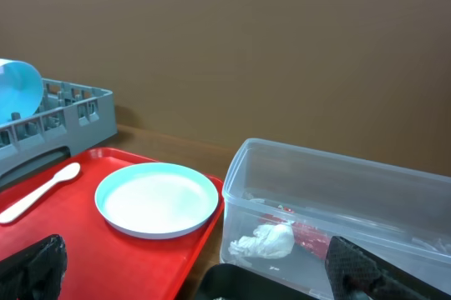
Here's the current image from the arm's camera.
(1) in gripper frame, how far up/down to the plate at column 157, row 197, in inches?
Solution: The gripper's vertical error to the plate at column 157, row 197, expressed in its own frame, is 6.9 inches down.
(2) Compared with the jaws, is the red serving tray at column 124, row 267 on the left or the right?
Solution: Relative to the end effector, the red serving tray at column 124, row 267 falls on the left.
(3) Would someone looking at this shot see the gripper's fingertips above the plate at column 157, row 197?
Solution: No.
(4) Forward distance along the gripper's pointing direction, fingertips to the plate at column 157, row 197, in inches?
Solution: For the fingertips to be even with the plate at column 157, row 197, the arm must advance 11.3 inches.
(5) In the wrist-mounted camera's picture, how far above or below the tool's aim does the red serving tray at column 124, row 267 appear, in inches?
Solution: In the end effector frame, the vertical misalignment between the approach axis and the red serving tray at column 124, row 267 is 7.0 inches down.
